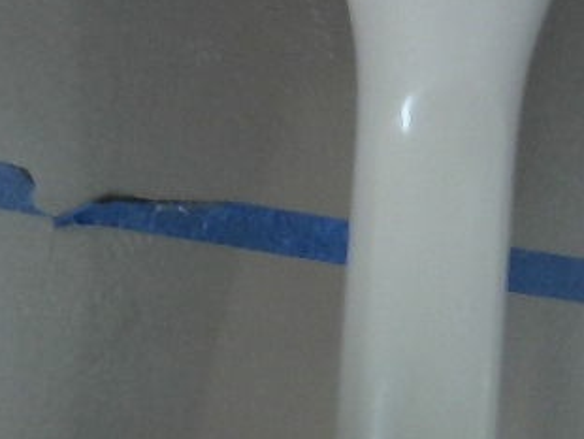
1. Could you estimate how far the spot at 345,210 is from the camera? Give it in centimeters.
18.6 centimeters
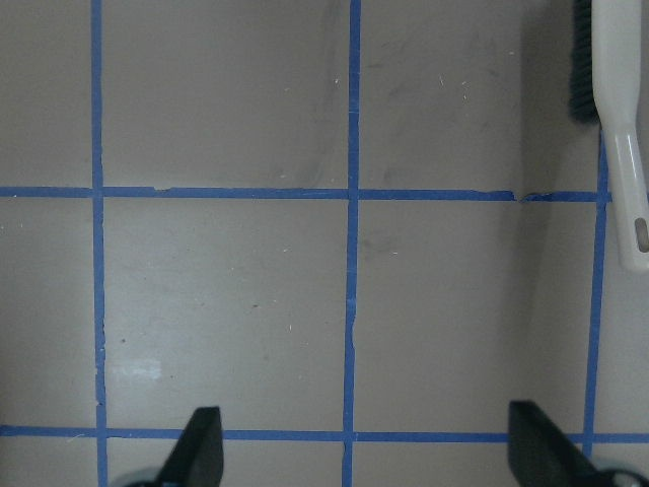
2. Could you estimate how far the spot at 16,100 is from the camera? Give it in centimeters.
44.3 centimeters
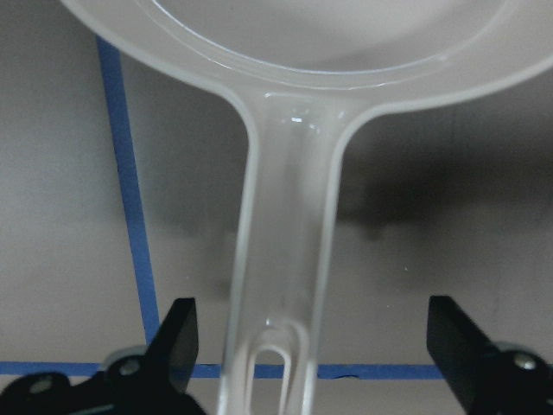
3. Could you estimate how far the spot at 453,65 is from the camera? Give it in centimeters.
17.3 centimeters
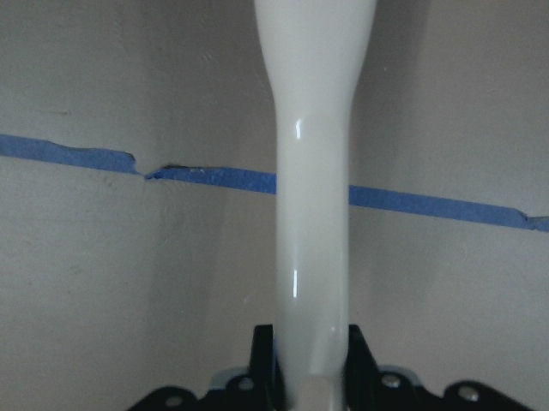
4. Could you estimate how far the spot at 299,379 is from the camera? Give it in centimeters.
12.7 centimeters
